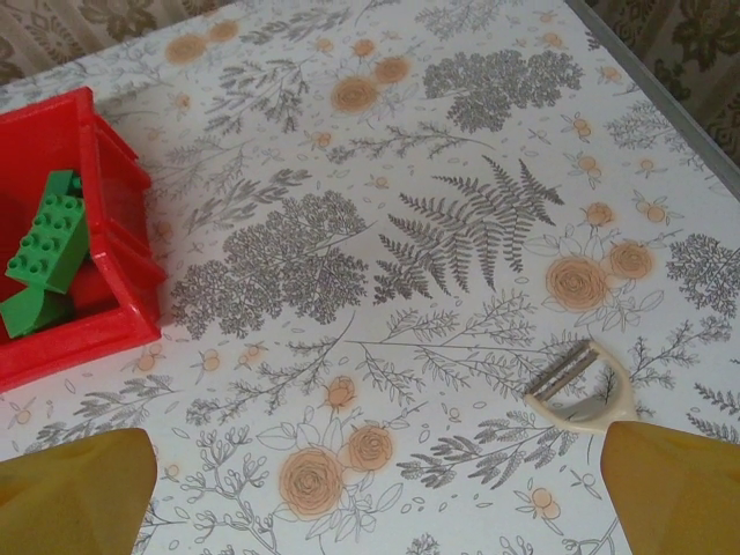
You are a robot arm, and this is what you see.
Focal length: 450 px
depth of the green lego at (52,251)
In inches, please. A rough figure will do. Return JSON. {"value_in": 11}
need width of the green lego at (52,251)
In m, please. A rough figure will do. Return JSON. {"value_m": 0.04}
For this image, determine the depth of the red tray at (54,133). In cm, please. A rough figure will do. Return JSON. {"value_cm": 33}
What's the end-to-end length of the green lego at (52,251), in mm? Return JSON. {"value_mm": 62}
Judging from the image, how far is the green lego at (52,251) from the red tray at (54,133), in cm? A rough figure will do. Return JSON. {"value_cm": 10}
